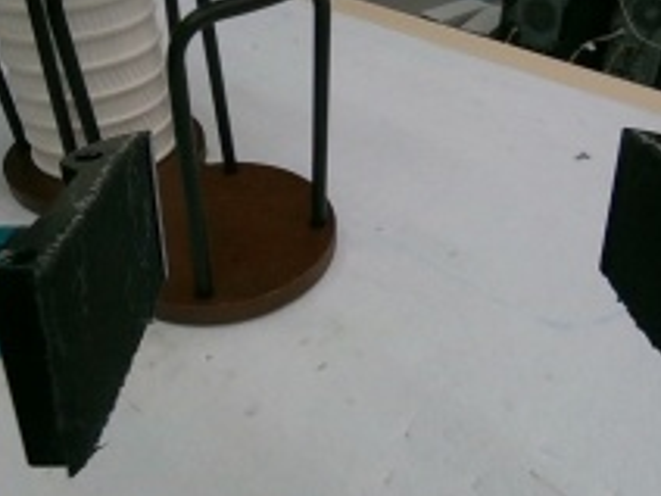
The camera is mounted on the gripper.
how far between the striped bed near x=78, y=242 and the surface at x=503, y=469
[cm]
not visible

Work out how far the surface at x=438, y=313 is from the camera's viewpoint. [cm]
28.3 cm

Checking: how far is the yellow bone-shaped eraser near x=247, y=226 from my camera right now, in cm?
not in this picture

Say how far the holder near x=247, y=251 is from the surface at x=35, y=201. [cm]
11.7 cm

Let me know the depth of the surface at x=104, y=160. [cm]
9.3 cm

